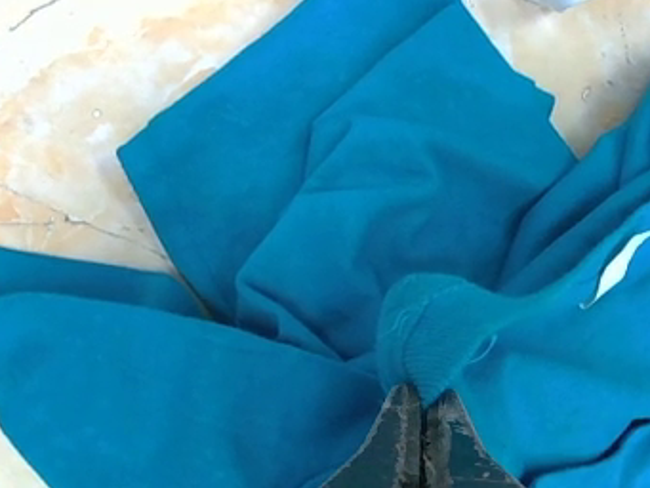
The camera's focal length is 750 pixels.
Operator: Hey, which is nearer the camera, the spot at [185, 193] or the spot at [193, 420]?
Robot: The nearer one is the spot at [193, 420].
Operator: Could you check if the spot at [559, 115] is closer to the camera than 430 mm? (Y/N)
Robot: Y
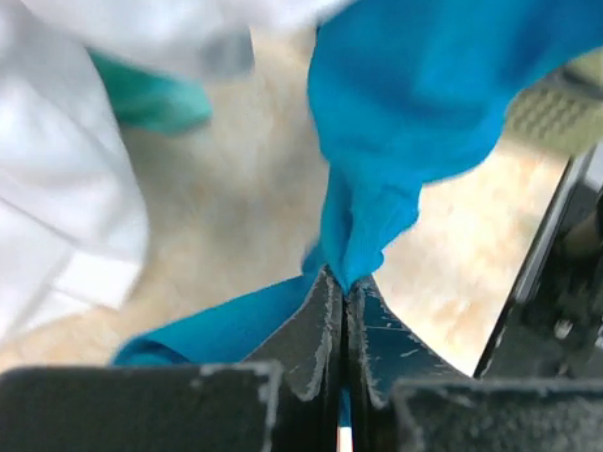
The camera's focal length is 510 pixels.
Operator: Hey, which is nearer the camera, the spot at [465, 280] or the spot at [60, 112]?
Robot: The nearer one is the spot at [60, 112].
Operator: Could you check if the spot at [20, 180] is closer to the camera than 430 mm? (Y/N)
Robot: Y
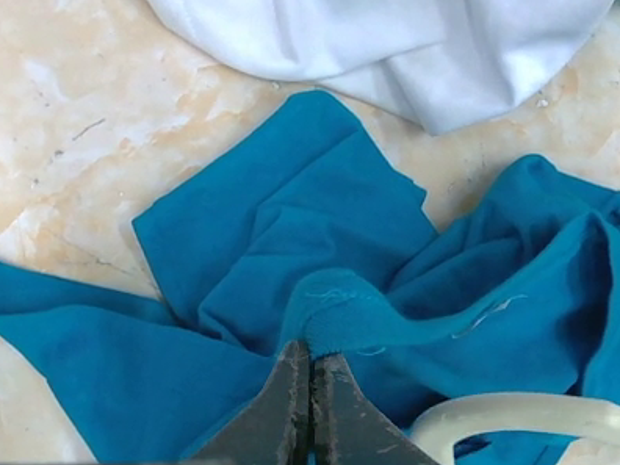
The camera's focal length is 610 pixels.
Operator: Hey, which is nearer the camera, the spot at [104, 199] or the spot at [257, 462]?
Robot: The nearer one is the spot at [257, 462].
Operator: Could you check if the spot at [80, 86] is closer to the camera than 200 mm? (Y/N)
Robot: N
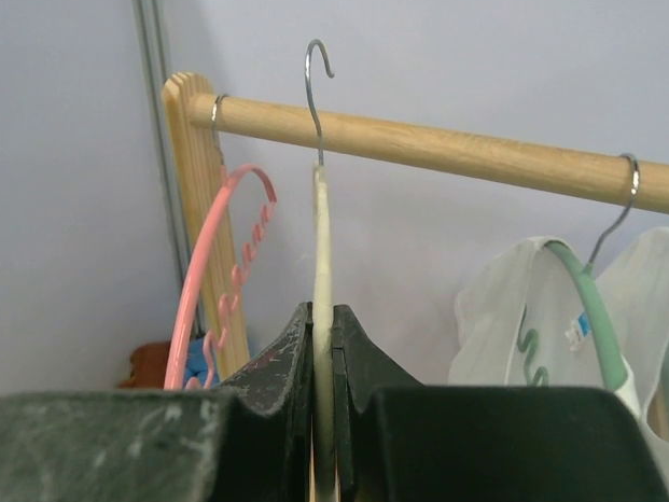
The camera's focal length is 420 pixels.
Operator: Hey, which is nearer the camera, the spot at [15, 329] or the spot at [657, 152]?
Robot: The nearer one is the spot at [657, 152].
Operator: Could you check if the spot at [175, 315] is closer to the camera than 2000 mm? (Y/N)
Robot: Y
